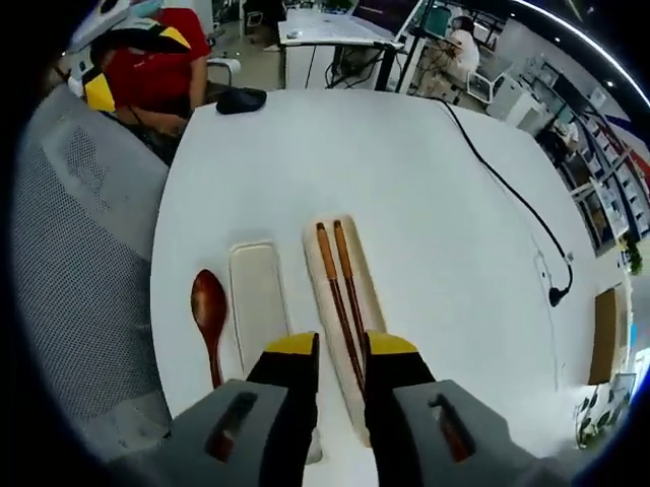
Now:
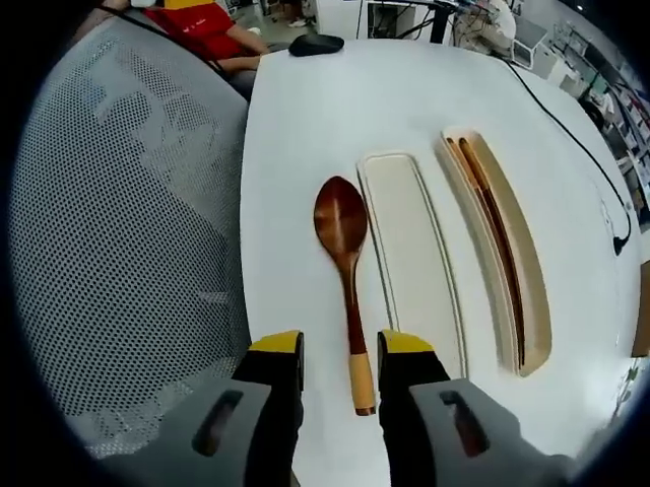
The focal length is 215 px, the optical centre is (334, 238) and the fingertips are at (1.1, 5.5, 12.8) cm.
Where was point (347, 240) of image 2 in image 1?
[210, 322]
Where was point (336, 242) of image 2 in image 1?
[203, 324]
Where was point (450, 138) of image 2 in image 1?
[321, 223]
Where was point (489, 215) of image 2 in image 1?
[340, 304]
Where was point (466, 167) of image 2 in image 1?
[327, 256]
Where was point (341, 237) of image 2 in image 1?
[206, 320]
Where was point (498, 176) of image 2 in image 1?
[361, 260]
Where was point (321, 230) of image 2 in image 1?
[195, 310]
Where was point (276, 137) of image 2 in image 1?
[179, 216]
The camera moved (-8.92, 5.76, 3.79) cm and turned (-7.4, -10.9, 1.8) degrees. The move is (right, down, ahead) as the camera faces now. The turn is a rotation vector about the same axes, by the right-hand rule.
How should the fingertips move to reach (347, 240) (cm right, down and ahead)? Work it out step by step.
Match in image 1: (210, 322)
Lens distortion: too large to triangulate
Estimated depth ≈ 15.3 cm
Right of the camera = (x - centre x) * depth / focal length = (347 - 334) * 15.3 / 215 = 0.9 cm
Down from the camera = (y - centre y) * depth / focal length = (240 - 238) * 15.3 / 215 = 0.1 cm
Offset = (right, down, depth) - fingertips = (0.9, 0.1, 15.3) - (1.1, 5.5, 12.8) = (-0.2, -5.4, 2.5) cm
Between the fingers? no
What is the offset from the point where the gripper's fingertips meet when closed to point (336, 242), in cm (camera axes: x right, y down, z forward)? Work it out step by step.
Match in image 1: (203, 324)
Lens distortion: too large to triangulate
Estimated depth ≈ 15.4 cm
Right of the camera = (x - centre x) * depth / focal length = (336 - 334) * 15.4 / 215 = 0.1 cm
Down from the camera = (y - centre y) * depth / focal length = (242 - 238) * 15.4 / 215 = 0.3 cm
Offset = (right, down, depth) - fingertips = (0.1, 0.3, 15.4) - (1.1, 5.5, 12.8) = (-1.0, -5.2, 2.6) cm
Between the fingers? no
